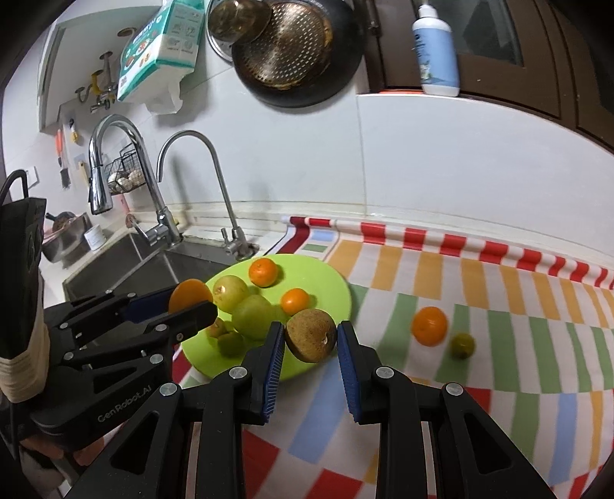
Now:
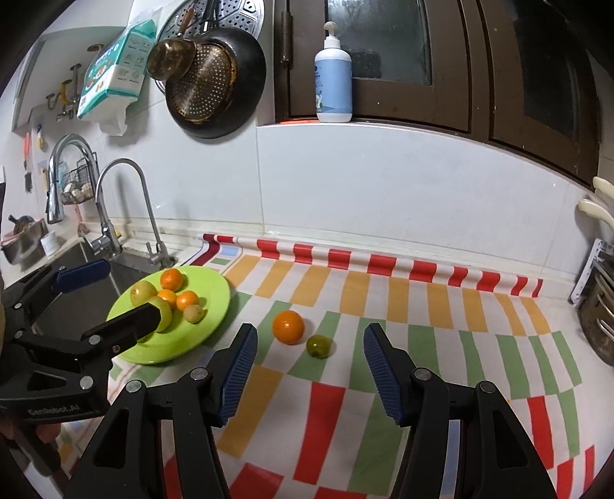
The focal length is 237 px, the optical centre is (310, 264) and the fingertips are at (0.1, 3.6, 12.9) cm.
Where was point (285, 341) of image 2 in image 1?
[426, 342]
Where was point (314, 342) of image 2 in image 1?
[461, 342]
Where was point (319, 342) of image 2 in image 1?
[467, 342]
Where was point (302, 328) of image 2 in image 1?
[446, 327]
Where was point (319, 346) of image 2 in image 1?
[468, 346]
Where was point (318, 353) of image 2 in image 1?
[466, 354]
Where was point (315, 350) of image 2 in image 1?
[463, 350]
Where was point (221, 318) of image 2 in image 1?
[346, 318]
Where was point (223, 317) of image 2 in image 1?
[348, 317]
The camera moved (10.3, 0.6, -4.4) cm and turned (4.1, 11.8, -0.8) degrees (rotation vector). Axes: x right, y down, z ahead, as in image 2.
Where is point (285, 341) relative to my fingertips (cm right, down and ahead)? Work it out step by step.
In image 1: (426, 342)
Lens distortion: too large to triangulate
Estimated depth ≈ 26.9 cm
Right of the camera ≈ -2.9 cm
Down from the camera ≈ 9.1 cm
From the fingertips = (right, down, depth) - fingertips = (-2.9, 9.1, 26.9) - (0.1, 3.6, 12.9) = (-3.0, 5.5, 14.0) cm
Would the fingertips close on that exact spot? no
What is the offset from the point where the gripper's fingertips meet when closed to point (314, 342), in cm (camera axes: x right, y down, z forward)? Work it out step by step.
In image 1: (461, 342)
Lens distortion: too large to triangulate
Estimated depth ≈ 25.5 cm
Right of the camera ≈ 0.5 cm
Down from the camera ≈ 8.8 cm
From the fingertips = (right, down, depth) - fingertips = (0.5, 8.8, 25.5) - (0.1, 3.6, 12.9) = (0.4, 5.2, 12.6) cm
Would the fingertips close on that exact spot? no
